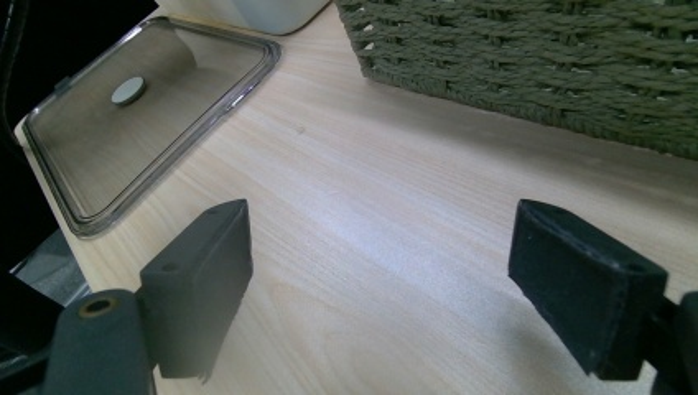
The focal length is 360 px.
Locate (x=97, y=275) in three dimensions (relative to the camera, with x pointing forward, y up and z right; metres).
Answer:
(0.215, -0.048, -0.151)

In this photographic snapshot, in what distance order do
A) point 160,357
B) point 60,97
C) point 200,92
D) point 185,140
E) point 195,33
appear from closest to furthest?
point 160,357
point 185,140
point 200,92
point 195,33
point 60,97

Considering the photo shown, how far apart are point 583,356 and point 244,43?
1.074 ft

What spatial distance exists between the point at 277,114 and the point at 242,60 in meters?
0.093

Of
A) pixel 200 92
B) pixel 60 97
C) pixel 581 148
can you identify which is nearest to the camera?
pixel 581 148

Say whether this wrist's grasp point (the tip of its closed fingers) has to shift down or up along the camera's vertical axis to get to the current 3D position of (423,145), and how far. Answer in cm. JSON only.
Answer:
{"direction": "up", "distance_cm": 3.2}

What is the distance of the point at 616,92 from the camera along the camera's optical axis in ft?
0.416

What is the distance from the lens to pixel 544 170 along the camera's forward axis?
147mm

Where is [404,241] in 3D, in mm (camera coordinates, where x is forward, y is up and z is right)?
(153, -19, 24)

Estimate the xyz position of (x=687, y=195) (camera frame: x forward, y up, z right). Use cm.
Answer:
(12.2, 0.0, 11.7)

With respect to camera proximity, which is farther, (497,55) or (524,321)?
(497,55)

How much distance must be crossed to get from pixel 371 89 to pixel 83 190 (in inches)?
9.16

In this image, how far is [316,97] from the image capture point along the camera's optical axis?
0.768 ft

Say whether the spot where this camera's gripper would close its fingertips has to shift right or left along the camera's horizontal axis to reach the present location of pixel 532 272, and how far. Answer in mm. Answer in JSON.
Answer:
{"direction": "right", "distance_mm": 36}

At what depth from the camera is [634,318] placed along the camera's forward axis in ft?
0.202

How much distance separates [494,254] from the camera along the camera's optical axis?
0.444 feet

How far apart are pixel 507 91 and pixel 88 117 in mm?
385

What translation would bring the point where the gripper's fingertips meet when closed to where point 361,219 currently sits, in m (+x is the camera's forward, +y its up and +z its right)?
(0.055, -0.005, -0.003)

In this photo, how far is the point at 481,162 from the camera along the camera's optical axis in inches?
6.31

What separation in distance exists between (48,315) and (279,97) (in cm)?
42.5

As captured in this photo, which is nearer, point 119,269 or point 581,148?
point 581,148

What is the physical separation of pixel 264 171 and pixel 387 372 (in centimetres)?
13.2

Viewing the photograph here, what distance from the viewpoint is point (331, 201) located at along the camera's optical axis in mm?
180

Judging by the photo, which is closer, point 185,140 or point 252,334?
point 252,334

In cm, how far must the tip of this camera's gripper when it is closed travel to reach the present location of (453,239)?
4.8

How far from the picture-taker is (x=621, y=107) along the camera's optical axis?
0.129 meters

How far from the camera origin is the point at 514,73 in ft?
0.489
